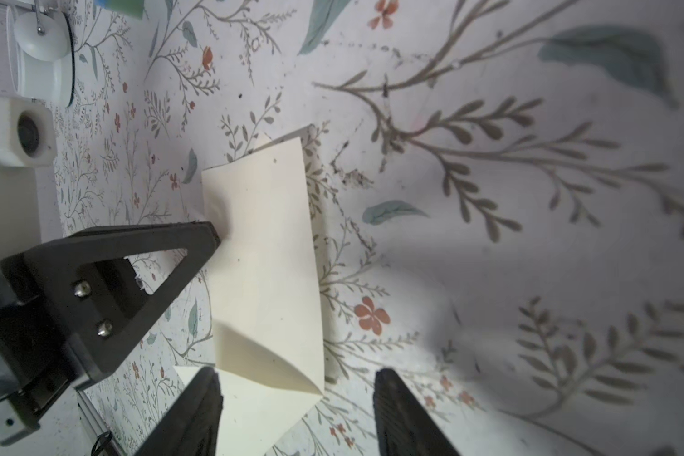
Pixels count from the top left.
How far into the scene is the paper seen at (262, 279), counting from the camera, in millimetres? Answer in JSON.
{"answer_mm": 164}
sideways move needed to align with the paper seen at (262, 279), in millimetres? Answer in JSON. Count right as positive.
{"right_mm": -18}
